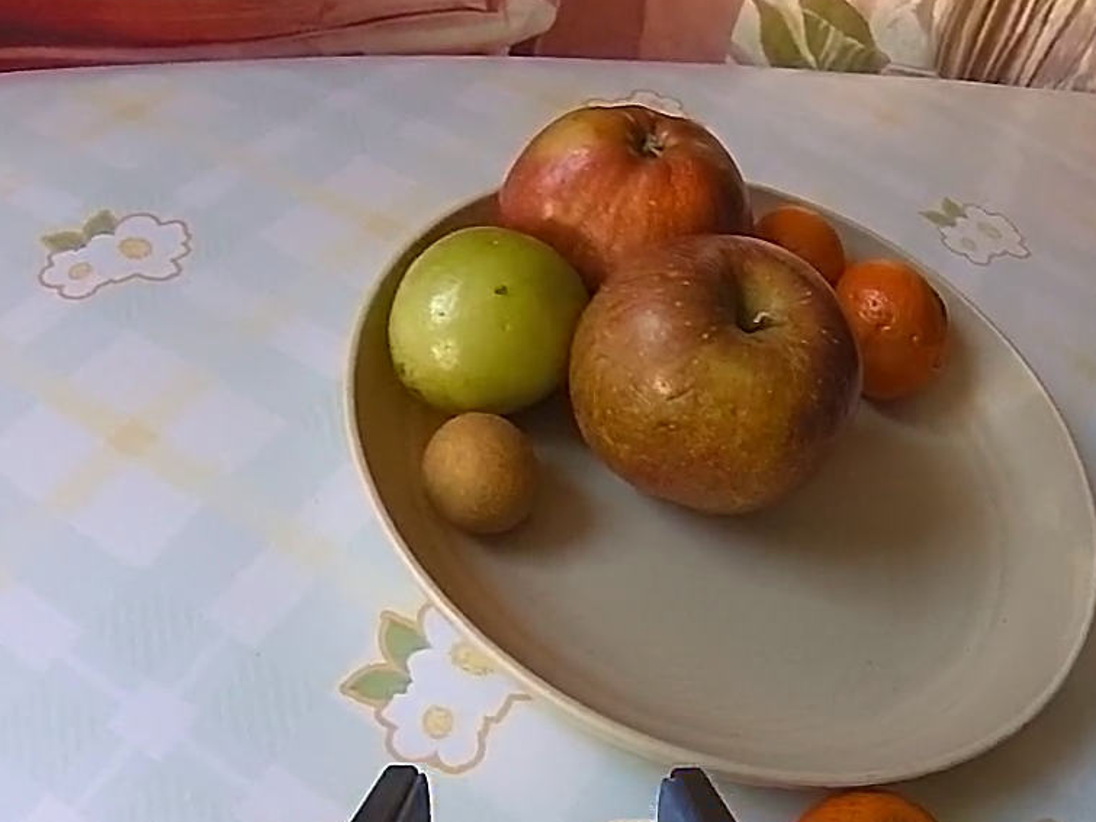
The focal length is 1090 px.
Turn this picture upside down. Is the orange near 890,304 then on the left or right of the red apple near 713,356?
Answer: left
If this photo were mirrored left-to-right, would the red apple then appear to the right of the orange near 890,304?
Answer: yes
